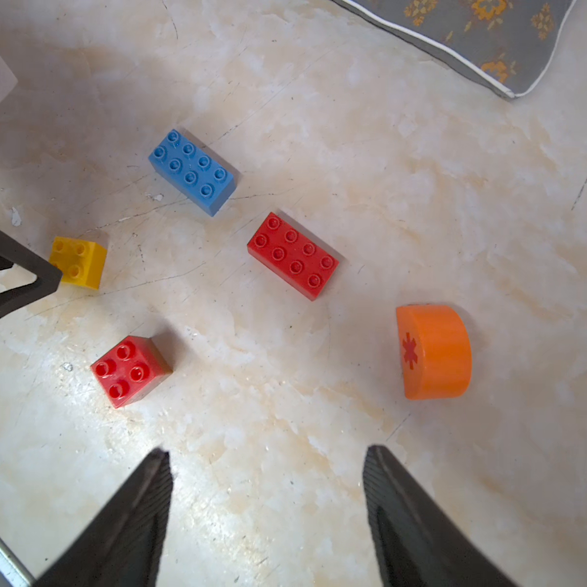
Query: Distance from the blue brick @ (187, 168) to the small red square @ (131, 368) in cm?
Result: Approximately 14.8 cm.
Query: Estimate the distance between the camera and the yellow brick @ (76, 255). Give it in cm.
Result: It's roughly 24.9 cm from the lens.
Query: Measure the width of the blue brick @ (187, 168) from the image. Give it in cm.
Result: Best guess: 3.4 cm.
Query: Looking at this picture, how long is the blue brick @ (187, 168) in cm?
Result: I'd put the blue brick @ (187, 168) at 6.6 cm.
